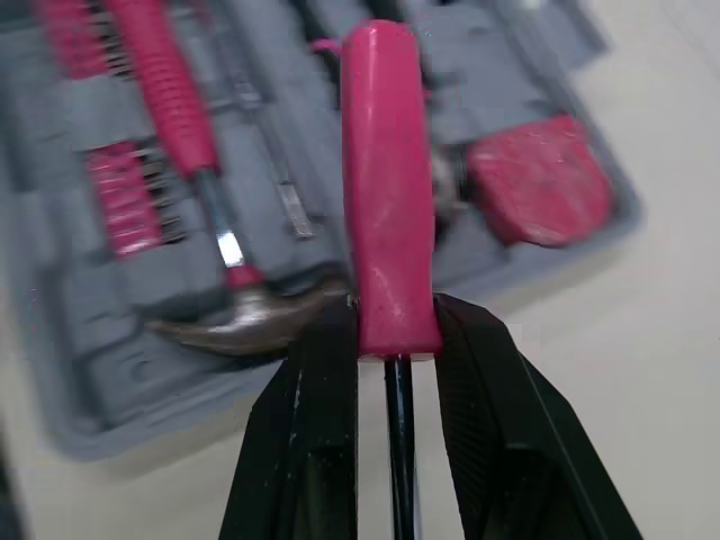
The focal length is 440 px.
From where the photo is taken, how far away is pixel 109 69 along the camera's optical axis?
178mm

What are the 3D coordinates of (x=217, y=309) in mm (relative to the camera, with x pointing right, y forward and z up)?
(-51, 158, -13)

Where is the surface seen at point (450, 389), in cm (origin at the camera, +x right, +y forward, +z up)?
(1.7, 8.3, -2.2)

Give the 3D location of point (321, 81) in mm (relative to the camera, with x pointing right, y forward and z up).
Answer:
(-17, 186, 82)

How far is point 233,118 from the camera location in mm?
187

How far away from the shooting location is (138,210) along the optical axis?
0.161 meters

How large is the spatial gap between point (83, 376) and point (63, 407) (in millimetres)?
16

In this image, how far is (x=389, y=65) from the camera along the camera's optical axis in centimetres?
10.3

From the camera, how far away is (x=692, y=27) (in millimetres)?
260

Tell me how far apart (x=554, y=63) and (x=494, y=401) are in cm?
19.8

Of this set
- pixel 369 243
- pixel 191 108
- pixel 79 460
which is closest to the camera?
pixel 369 243

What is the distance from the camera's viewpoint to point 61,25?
17.6 cm

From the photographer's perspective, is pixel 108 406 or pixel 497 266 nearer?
pixel 108 406

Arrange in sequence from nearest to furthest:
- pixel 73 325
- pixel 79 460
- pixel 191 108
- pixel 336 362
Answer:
pixel 336 362 → pixel 79 460 → pixel 73 325 → pixel 191 108

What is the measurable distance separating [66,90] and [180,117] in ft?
0.142

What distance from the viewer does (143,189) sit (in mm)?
165

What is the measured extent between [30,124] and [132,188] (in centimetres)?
5.9

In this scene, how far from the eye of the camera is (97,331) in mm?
153

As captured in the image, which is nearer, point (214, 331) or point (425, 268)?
point (425, 268)

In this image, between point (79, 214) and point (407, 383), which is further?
point (79, 214)

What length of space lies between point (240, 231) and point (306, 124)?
2.05 inches

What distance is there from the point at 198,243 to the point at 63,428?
71 millimetres

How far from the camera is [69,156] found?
17.5 cm
